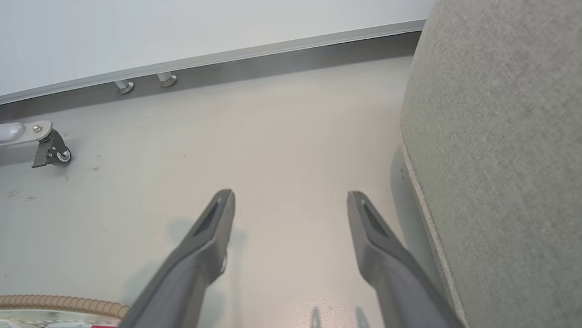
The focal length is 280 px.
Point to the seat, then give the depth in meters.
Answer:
(534, 170), 0.125 meters

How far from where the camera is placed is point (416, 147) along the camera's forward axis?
261 millimetres

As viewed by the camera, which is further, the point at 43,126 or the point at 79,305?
the point at 43,126

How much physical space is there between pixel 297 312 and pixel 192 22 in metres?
0.47

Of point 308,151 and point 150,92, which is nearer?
point 308,151

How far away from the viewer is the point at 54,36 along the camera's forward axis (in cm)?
46.7

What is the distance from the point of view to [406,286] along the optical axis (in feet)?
0.23

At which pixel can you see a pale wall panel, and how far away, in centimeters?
(171, 14), 45.7 centimeters

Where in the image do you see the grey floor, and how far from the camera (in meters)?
(269, 141), 0.482 meters

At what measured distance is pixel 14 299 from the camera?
0.725ft

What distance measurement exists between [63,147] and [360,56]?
1.961 feet

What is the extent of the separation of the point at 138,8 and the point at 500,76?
503mm

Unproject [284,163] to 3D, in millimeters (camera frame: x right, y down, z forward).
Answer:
(-11, -1, 452)

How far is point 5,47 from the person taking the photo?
475 millimetres

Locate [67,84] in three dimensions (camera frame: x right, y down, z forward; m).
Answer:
(-0.452, -0.161, 0.551)

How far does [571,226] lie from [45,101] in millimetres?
912

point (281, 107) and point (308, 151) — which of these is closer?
point (308, 151)

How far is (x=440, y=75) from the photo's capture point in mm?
203

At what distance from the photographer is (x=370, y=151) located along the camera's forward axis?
1.448 feet

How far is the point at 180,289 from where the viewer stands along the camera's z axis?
0.221 feet
